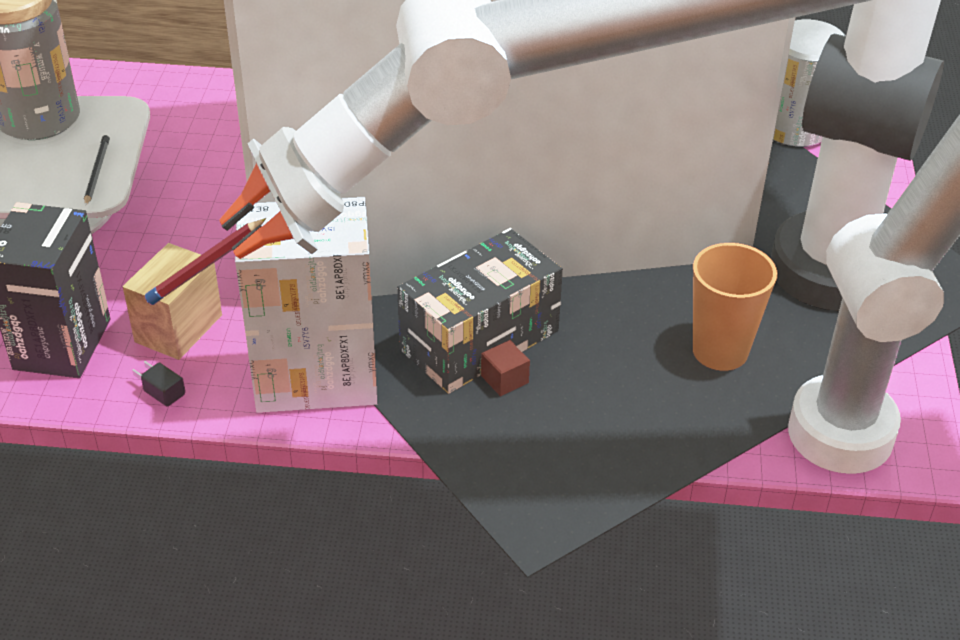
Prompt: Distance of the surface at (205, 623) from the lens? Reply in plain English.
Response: Depth: 2092 millimetres.

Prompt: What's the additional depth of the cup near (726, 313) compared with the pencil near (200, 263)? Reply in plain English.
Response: Around 227 millimetres deeper.

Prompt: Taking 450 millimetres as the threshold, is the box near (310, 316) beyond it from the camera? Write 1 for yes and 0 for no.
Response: 1

